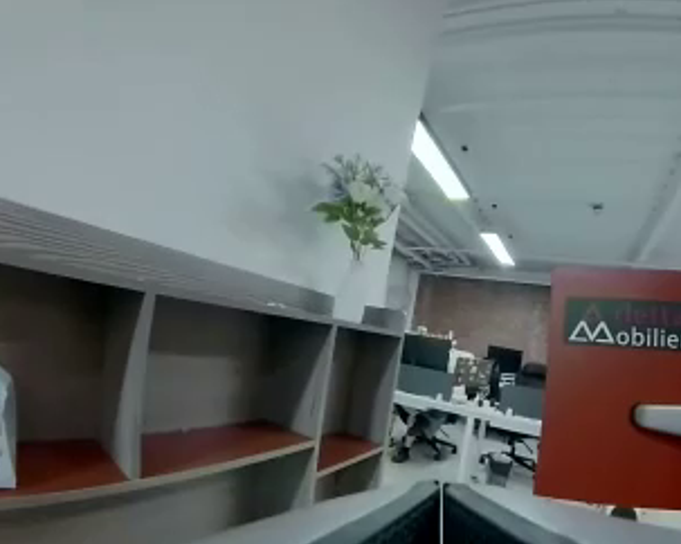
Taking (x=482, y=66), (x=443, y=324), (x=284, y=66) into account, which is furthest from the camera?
(x=443, y=324)

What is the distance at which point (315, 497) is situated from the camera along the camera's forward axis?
2.332 feet

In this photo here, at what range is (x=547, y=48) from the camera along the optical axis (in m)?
1.523

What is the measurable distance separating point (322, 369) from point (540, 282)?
4.562m

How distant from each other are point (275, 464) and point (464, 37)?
2173 mm

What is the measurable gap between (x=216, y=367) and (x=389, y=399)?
40.7cm

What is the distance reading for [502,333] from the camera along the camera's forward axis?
14.150 feet

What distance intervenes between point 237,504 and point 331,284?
0.492m

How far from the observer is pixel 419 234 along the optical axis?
13.953 ft

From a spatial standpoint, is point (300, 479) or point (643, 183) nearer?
point (300, 479)

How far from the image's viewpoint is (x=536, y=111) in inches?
79.56

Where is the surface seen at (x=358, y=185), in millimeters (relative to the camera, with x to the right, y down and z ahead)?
(28, -150, 594)

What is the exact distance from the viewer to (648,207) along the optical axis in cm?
243.5

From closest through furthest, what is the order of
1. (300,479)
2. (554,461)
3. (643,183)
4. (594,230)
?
(554,461) < (300,479) < (643,183) < (594,230)

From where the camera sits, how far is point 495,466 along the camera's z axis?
2592 millimetres

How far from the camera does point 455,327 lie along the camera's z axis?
15.570ft

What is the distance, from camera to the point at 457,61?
1884mm

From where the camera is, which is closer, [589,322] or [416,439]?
[589,322]

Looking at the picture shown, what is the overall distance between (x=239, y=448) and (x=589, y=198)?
3.548 metres

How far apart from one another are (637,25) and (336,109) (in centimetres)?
171.2

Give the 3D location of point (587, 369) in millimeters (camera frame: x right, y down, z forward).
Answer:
(238, 93, 262)

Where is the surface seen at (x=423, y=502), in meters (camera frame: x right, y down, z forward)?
(0.022, 0.070, 0.086)

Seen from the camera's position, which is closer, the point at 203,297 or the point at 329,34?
the point at 203,297
